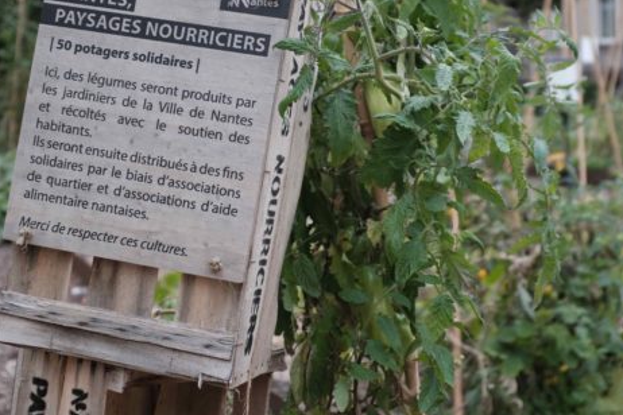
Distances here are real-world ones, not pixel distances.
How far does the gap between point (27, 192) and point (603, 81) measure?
23.8 ft

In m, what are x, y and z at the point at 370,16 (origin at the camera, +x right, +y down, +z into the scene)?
(0.12, -0.40, 2.40)

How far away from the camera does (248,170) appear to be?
2.22 meters

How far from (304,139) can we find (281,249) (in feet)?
0.75

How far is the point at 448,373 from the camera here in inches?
92.1

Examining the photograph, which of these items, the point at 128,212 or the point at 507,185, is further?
the point at 507,185

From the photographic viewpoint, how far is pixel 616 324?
4.11 meters

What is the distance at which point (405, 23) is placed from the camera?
2305 mm

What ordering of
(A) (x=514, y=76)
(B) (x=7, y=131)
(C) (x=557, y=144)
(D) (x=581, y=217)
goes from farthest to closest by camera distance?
(B) (x=7, y=131) > (C) (x=557, y=144) > (D) (x=581, y=217) > (A) (x=514, y=76)

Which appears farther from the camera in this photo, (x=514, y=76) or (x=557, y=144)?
(x=557, y=144)

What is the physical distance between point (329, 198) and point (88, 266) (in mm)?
3910

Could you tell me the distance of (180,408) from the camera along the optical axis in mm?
2624

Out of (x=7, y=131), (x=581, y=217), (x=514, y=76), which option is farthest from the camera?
(x=7, y=131)

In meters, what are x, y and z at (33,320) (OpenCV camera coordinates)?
(-0.57, 0.23, 2.41)

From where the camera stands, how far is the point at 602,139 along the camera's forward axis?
11981 millimetres

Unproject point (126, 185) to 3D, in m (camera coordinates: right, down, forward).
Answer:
(-0.36, -0.04, 2.31)

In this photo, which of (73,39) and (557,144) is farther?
(557,144)

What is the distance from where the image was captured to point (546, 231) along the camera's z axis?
2.48 metres

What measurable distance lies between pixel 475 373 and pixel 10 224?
199cm

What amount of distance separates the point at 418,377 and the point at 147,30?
107 cm

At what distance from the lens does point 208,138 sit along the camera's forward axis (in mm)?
2250

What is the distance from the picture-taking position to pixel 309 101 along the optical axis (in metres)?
2.34

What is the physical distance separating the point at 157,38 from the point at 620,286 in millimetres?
2309
